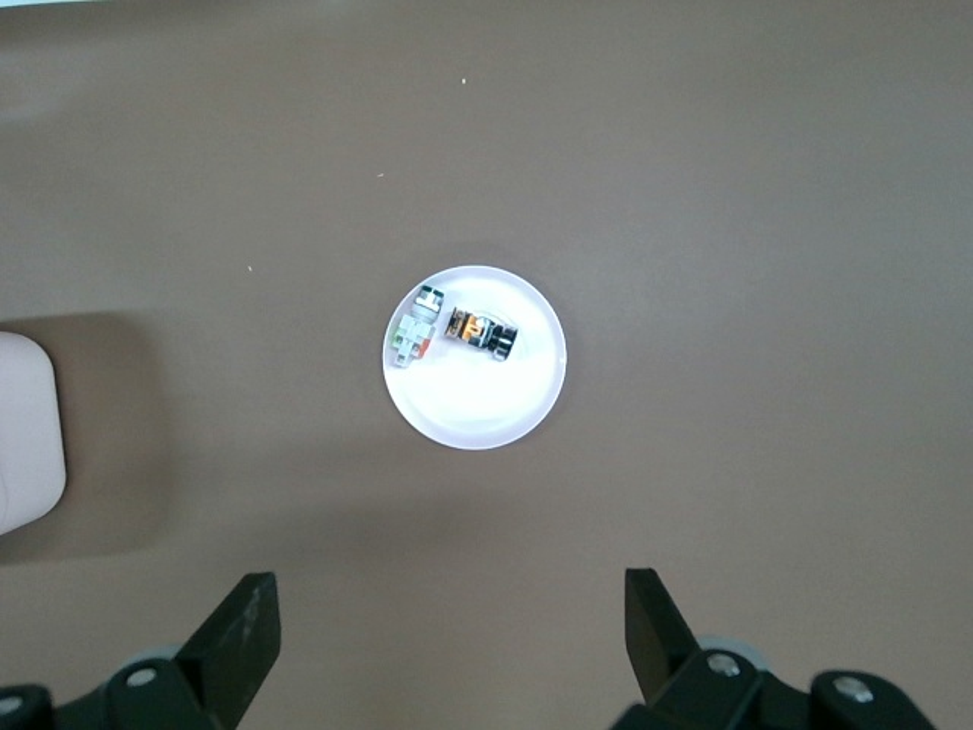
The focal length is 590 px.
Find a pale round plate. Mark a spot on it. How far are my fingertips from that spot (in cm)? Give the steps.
Where the fingertips would meet: pixel (451, 581), depth: about 16.4 cm
Pale round plate: pixel (464, 399), depth: about 60.4 cm
Forward = object depth - fingertip depth = 60.4 - 16.4 = 44.0 cm
Right of the fingertips: about -1.5 cm
Down from the fingertips: about -2.7 cm
Straight-line distance = sqrt(forward^2 + right^2 + down^2) = sqrt(44.0^2 + (-1.5)^2 + (-2.7)^2) = 44.1 cm
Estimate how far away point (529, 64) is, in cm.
59.8
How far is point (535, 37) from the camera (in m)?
0.597
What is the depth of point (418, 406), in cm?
60.1
